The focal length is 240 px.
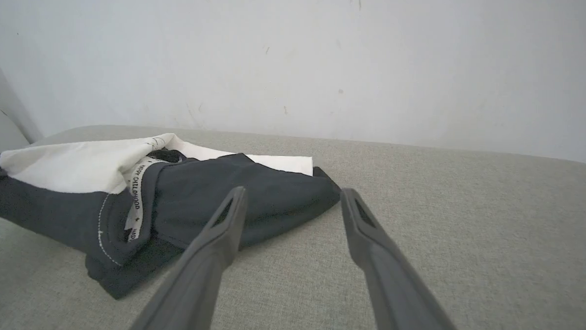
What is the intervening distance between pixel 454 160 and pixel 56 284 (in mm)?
459

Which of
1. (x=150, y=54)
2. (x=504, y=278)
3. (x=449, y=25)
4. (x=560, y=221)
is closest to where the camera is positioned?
(x=504, y=278)

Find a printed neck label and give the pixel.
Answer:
(137, 193)

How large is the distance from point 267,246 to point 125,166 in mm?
154

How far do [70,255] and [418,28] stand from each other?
55.8cm

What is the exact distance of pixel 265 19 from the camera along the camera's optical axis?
1.531ft

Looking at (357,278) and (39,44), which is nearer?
(357,278)

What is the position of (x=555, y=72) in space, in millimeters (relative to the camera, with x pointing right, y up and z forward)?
(446, 158, 386)

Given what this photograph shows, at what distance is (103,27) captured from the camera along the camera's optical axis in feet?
1.871

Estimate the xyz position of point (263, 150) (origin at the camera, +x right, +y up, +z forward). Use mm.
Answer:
(-45, 22, 372)

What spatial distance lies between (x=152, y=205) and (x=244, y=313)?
125 mm

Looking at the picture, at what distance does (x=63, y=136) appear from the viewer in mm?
507

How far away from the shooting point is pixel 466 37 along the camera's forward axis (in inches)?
15.59

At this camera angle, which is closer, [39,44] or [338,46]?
[338,46]

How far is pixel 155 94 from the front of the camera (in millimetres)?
641

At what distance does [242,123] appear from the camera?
618 millimetres

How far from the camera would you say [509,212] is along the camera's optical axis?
23.7cm

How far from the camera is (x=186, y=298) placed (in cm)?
6.1
